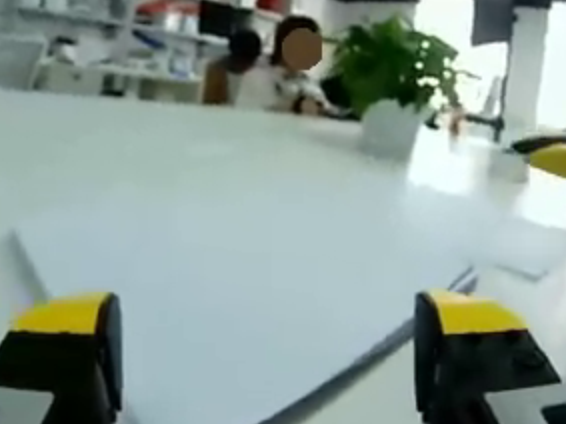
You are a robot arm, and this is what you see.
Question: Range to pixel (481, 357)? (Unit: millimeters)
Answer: 85 mm.

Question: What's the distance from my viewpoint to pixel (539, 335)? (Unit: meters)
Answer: 0.256 m.

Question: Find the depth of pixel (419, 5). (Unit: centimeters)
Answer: 557.3 cm.

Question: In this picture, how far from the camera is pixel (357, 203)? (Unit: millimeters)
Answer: 526 mm.

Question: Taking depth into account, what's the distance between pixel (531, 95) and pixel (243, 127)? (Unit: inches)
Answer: 210.2 in.

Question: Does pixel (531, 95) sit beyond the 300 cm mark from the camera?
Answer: Yes.

